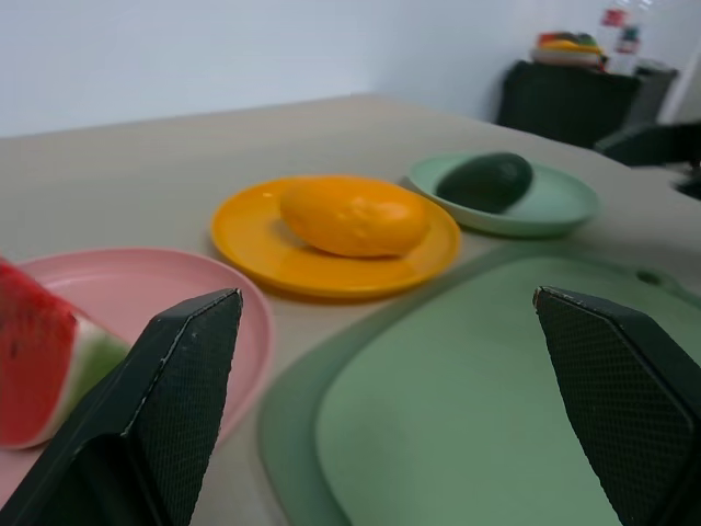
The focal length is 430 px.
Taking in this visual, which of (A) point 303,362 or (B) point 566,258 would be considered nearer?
(A) point 303,362

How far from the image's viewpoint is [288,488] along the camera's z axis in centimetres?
17.1

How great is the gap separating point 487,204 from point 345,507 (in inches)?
12.26

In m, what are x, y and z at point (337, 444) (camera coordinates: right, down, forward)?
(-0.006, 0.078, 0.187)

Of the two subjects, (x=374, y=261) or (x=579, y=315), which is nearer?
(x=579, y=315)

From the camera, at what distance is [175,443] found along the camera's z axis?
6.7 cm

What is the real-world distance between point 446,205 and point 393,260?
3.76 inches

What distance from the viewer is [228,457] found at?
0.597 ft

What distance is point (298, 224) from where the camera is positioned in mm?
311

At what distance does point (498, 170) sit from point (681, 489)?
0.373m

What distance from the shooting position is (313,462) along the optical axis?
0.180 meters

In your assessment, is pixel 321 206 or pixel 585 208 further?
pixel 585 208

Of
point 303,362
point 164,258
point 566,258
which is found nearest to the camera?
point 303,362

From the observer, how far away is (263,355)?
0.693ft

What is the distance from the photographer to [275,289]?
28.4 cm

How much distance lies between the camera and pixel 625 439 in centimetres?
7.0

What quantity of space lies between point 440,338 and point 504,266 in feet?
0.358

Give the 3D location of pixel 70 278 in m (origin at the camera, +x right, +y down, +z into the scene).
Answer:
(-0.177, 0.009, 0.270)

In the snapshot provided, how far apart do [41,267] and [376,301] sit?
21.0 centimetres

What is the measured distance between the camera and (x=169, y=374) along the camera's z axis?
6.5cm

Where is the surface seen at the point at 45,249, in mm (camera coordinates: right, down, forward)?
(-230, -12, 320)

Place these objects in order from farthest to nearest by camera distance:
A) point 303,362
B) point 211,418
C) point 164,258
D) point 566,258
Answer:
point 566,258, point 164,258, point 303,362, point 211,418

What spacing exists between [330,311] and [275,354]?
0.050m
